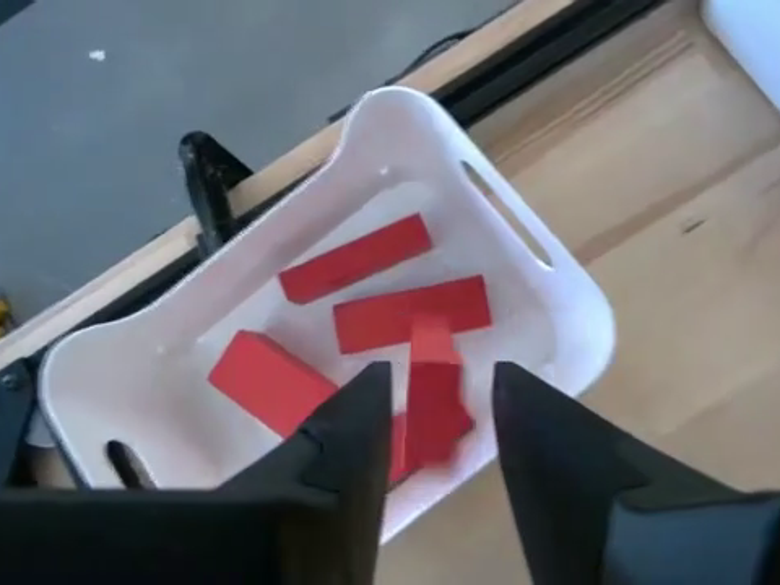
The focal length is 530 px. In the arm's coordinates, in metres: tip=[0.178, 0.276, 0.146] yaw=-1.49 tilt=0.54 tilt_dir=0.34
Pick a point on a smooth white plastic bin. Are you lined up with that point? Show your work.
Smooth white plastic bin: at (129, 395)
Spot straight below the gripper: (471, 389)
Offset right in the picture ≈ -0.157 m
Offset up in the picture ≈ -0.002 m
Picture right, in the arm's axes = (cos(yaw), sin(yaw)) = (cos(-1.49), sin(-1.49)) = (0.081, -0.997)
Picture up, in the arm's axes = (-sin(yaw), cos(yaw)) = (0.997, 0.081)
Move = offset right × picture right + offset up × picture up = -0.157 × (0.081, -0.997) + (-0.002) × (0.997, 0.081) = (-0.015, 0.156) m
Goal = tip + move = (0.178, 0.276) + (-0.015, 0.156) = (0.163, 0.432) m
Length of the move = √((-0.015)² + 0.156²) = 0.157 m
Lined up (within 0.02 m)? 0.157 ≥ 0.02, so no
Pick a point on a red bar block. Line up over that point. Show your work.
Red bar block: at (400, 241)
Spot straight below the gripper: (471, 389)
Offset right in the picture ≈ -0.034 m
Offset up in the picture ≈ 0.076 m
Picture right, in the arm's axes = (cos(yaw), sin(yaw)) = (cos(-1.49), sin(-1.49)) = (0.081, -0.997)
Picture up, in the arm's axes = (-sin(yaw), cos(yaw)) = (0.997, 0.081)
Move = offset right × picture right + offset up × picture up = -0.034 × (0.081, -0.997) + 0.076 × (0.997, 0.081) = (0.073, 0.040) m
Goal = tip + move = (0.178, 0.276) + (0.073, 0.040) = (0.251, 0.316) m
Length of the move = √(0.073² + 0.040²) = 0.083 m
Lined up before the move (within 0.02 m)? 0.083 ≥ 0.02, so no
